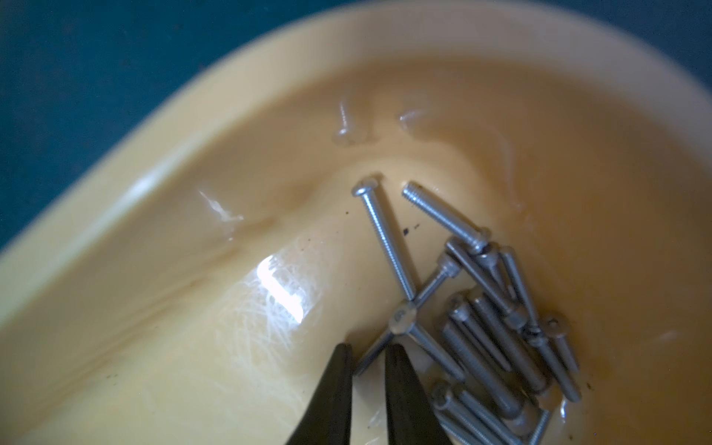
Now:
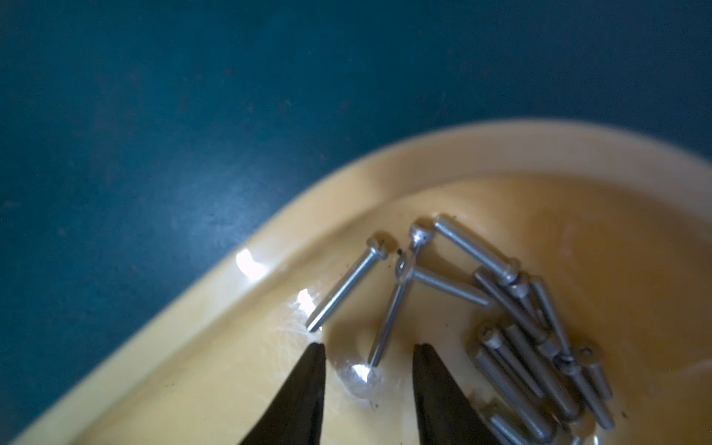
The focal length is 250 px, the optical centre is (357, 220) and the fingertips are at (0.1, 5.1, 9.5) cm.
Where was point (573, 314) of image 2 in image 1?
[541, 285]
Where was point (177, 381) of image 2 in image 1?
[119, 371]
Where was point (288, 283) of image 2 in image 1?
[240, 257]
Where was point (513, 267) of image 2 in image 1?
[483, 236]
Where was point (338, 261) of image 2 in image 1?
[298, 234]
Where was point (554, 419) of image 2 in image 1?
[521, 392]
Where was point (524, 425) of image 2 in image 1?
[492, 400]
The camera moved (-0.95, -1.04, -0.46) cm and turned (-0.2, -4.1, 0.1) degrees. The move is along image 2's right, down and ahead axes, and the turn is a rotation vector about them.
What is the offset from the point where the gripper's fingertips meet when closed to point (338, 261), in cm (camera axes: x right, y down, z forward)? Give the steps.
In image 1: (298, 234)
Lens distortion: small
Without the rotation = (298, 234) rotated by (0.2, 4.1, -0.1) degrees = (317, 233)
Parallax in y = 233 - 261 = -28 px
Pixels from centre = 233 - 220 = 13 px
Depth = (focal length · move down - pixels from centre · move ahead) / parallax = (250 · (-1.04) - 13 · (-0.46)) / (-28) = (-260 - (-5.98)) / (-28) = -254.02 / (-28) = 9.1 cm
Right of the camera = (x - centre x) · depth / focal length = (338 - 357) · 9.1 / 250 = -0.7 cm
Down from the camera = (y - centre y) · depth / focal length = (261 - 220) · 9.1 / 250 = 1.5 cm
Offset = (right, down, depth) - fingertips = (-0.7, 1.5, 9.1) - (0.1, 5.1, 9.5) = (-0.8, -3.6, -0.4) cm
Between the fingers? no
